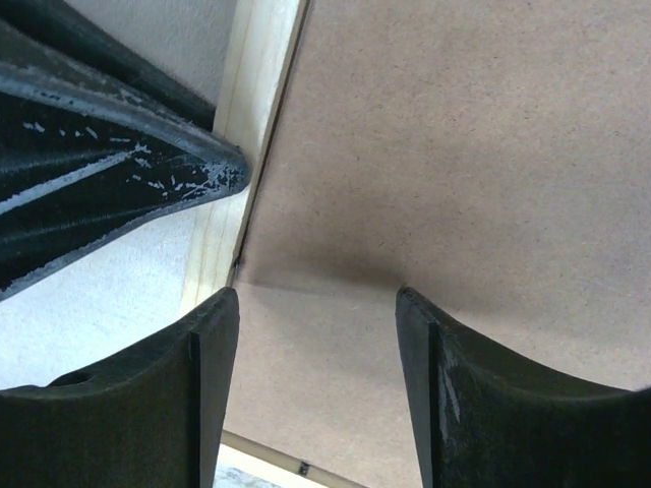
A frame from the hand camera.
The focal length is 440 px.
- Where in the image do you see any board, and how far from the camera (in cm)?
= (513, 153), 12 cm
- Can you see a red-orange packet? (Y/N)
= N.
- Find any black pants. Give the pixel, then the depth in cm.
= Not in view.
